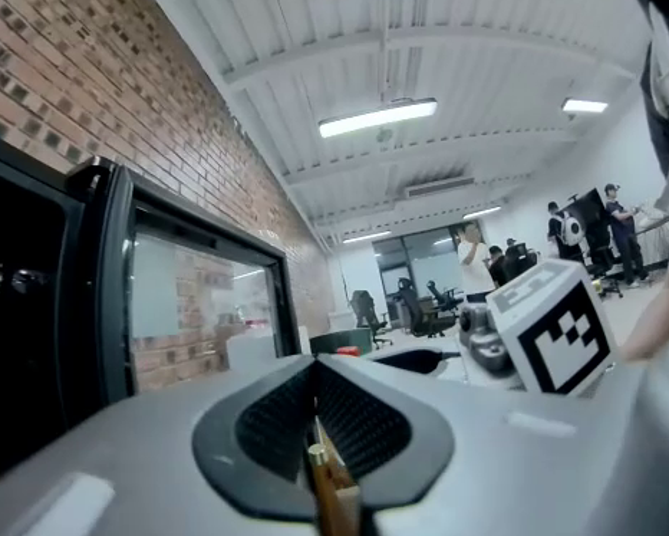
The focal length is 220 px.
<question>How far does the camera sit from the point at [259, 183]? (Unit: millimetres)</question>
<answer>Around 1706mm</answer>
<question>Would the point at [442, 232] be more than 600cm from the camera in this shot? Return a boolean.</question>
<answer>False</answer>
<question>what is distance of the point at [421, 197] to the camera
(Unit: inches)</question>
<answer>Around 154.5in</answer>
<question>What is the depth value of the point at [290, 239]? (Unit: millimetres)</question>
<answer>Around 2440mm</answer>
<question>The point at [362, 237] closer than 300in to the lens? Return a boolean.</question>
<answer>True</answer>
